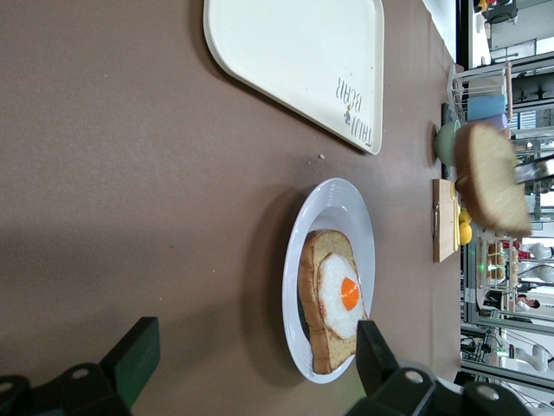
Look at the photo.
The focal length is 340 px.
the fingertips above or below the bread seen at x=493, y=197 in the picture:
Below.
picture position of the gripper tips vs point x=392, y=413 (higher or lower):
Higher.
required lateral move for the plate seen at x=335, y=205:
Right.
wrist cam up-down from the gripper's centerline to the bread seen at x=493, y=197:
6.1 cm up.
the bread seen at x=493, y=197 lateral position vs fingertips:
22.9 cm right.
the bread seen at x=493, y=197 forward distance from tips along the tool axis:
18.3 cm.
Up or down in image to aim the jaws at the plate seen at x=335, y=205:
Up.
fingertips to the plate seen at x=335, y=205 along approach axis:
22.0 cm.
